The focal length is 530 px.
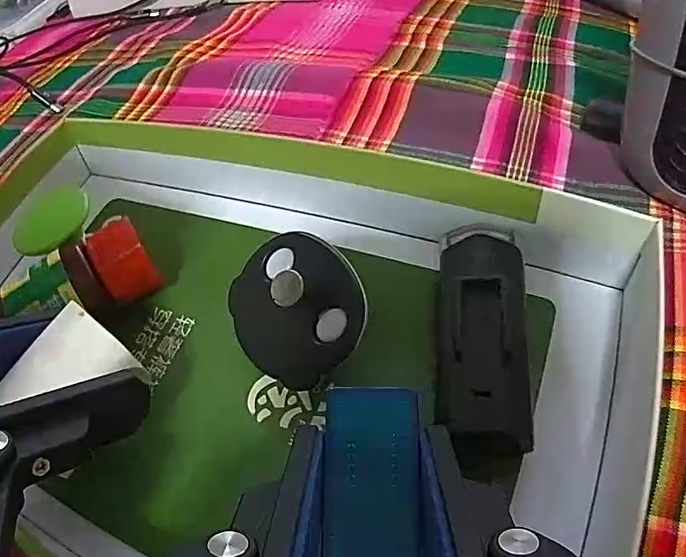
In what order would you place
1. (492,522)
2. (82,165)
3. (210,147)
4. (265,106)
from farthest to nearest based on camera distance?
(265,106) > (82,165) > (210,147) > (492,522)

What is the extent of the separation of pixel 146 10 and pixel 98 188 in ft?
0.771

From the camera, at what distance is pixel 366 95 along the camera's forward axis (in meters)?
0.235

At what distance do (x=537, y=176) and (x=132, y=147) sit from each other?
16.7cm

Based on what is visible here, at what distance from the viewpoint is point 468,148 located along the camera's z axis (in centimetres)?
21.4

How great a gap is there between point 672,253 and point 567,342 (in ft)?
0.205

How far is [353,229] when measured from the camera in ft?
0.609

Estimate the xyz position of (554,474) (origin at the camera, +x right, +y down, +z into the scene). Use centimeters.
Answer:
(5.7, 5.2, 12.7)

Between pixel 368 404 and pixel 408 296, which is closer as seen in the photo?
pixel 368 404

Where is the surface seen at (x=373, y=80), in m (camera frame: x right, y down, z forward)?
(0.014, -0.094, 0.238)

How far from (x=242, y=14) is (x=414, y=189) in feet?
0.819

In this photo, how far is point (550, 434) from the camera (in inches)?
5.26

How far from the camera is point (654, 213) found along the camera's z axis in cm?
17.9

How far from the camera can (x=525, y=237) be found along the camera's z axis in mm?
160

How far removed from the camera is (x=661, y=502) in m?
0.116

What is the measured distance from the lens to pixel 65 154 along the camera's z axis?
0.697 ft

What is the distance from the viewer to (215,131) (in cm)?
17.9

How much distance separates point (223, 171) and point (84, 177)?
0.281ft

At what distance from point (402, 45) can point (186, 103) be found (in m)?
0.125

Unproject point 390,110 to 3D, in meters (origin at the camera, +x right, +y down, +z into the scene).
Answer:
(0.021, -0.077, 0.231)

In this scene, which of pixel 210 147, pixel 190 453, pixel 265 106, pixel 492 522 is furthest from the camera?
pixel 265 106

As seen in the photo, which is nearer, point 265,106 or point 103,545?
point 103,545

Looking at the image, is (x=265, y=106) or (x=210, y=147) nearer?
(x=210, y=147)
